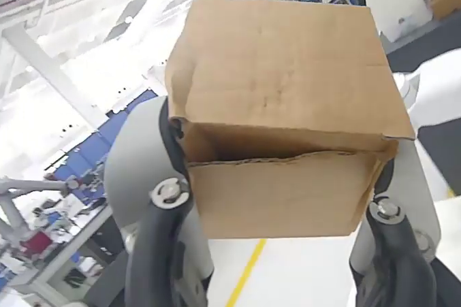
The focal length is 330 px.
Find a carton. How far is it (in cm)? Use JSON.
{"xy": [278, 119], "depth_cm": 9.9}
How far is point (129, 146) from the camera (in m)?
0.10
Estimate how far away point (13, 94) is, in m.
7.10
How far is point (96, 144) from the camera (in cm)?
620.8
